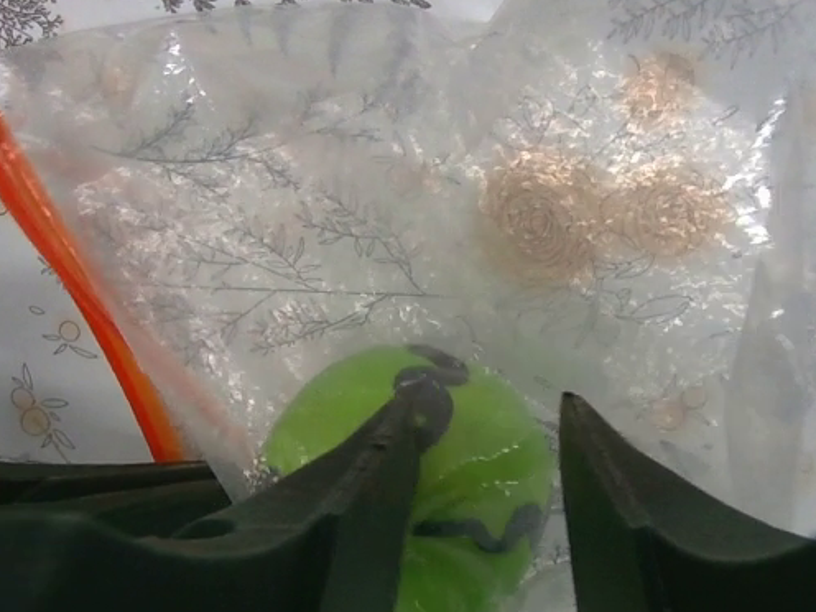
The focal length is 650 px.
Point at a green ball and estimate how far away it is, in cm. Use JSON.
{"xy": [486, 469], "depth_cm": 16.0}
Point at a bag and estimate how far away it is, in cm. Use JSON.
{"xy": [303, 214], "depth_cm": 22.0}
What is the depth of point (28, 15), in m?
0.218
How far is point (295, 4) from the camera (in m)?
0.206
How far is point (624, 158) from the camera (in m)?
0.204
